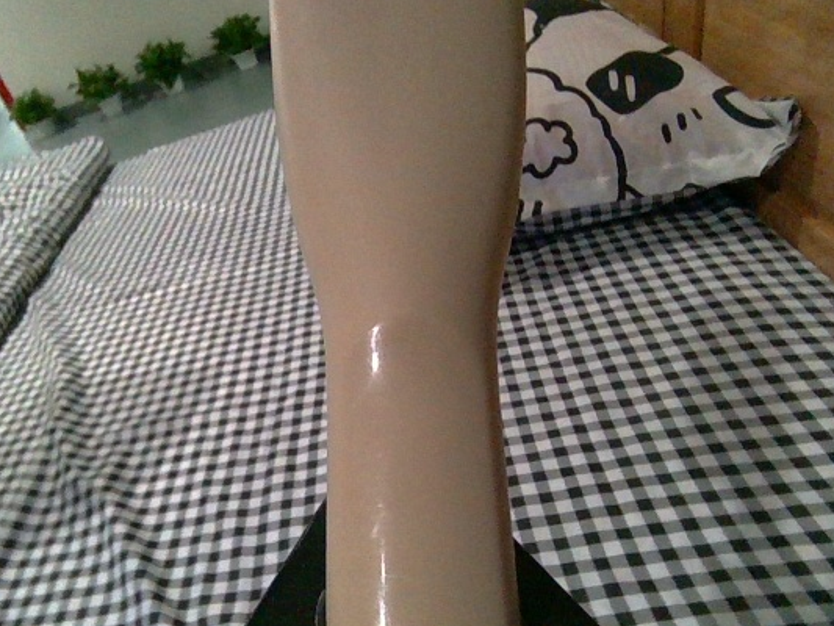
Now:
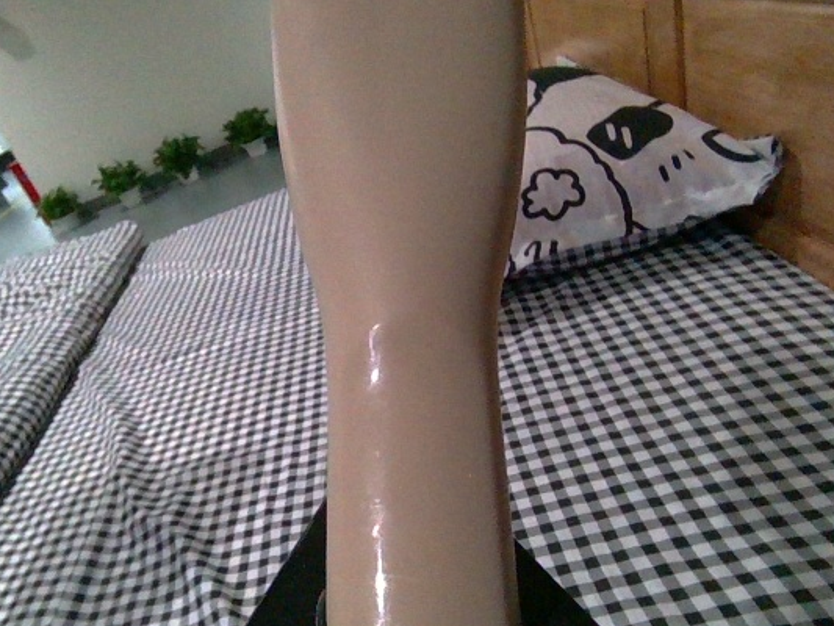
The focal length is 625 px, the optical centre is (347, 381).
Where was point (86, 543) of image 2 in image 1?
[15, 501]
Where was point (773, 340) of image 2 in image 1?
[762, 334]
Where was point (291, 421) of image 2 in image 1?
[242, 381]
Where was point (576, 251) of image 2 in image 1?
[562, 213]
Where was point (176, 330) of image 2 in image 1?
[133, 266]
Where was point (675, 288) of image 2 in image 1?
[664, 264]
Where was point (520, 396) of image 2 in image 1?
hidden
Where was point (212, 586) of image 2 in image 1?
[137, 563]
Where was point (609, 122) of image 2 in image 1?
[612, 69]
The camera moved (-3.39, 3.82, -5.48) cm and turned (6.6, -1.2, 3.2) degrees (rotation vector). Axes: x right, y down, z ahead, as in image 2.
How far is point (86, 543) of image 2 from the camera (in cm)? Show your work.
Same point in image 1: (15, 501)
Lens distortion: small
Without the rotation = (15, 501) rotated by (-6.6, 1.2, -3.2) degrees = (31, 595)
Parallax in x = 31 - 86 = -55 px
Pixels from centre = 31 - 347 = -316 px
Depth = (focal length * move right - pixels from centre * move ahead) / parallax = (625 * (-3.39) - (-316) * (-5.48)) / (-55) = (-2118.75 - 1731.68) / (-55) = -3850.43 / (-55) = 70.0 cm
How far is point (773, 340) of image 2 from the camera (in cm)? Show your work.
Same point in image 1: (762, 334)
Lens distortion: small
Without the rotation = (762, 334) rotated by (-6.6, 1.2, -3.2) degrees = (778, 382)
Parallax in y = 382 - 340 = 42 px
Pixels from centre = 382 - 381 = 1 px
Depth = (focal length * move down - pixels from centre * move ahead) / parallax = (625 * 3.82 - 1 * (-5.48)) / 42 = (2387.5 - (-5.48)) / 42 = 2392.98 / 42 = 57.0 cm
